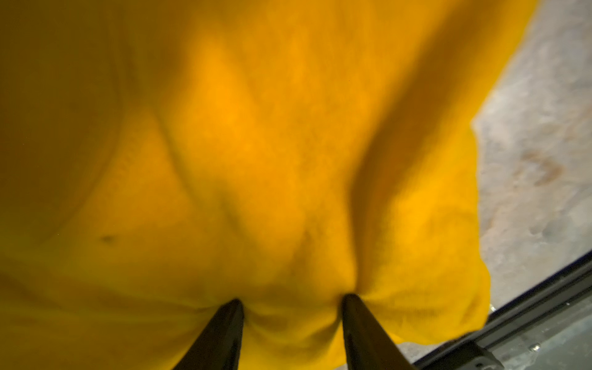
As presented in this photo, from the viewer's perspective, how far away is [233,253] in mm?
73

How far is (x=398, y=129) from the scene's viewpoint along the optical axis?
6.2 cm

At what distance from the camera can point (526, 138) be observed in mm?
80

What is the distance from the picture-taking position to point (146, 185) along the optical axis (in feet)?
0.20

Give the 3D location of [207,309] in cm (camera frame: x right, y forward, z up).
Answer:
(-3.4, 8.3, -4.6)

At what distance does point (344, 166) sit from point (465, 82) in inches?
1.61

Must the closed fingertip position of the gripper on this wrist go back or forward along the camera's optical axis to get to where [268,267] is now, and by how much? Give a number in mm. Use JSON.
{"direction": "back", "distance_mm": 19}

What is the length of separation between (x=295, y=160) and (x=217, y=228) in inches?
1.33

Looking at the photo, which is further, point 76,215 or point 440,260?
point 440,260

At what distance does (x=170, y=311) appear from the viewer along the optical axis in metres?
0.08

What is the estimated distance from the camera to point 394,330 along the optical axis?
94mm

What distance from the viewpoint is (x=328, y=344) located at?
9.1 centimetres

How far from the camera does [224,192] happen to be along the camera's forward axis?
0.210 ft

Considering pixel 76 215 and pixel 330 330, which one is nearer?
pixel 76 215

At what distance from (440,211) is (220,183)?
8.1cm

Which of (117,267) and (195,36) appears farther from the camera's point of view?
(117,267)

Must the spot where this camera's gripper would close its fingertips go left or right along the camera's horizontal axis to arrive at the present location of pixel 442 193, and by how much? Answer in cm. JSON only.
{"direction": "right", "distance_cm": 5.5}

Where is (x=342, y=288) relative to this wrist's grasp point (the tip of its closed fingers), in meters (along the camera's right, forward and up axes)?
(0.019, -0.013, 0.012)

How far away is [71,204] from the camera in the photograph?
0.06 metres

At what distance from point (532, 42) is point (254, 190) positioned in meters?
0.09

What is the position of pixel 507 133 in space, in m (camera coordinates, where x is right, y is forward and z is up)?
(0.080, 0.077, 0.019)

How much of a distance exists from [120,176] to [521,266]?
208 millimetres

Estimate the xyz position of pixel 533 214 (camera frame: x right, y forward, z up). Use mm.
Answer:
(122, 105, -14)

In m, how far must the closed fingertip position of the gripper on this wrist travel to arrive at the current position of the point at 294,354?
0.02

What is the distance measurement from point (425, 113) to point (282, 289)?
0.244 feet
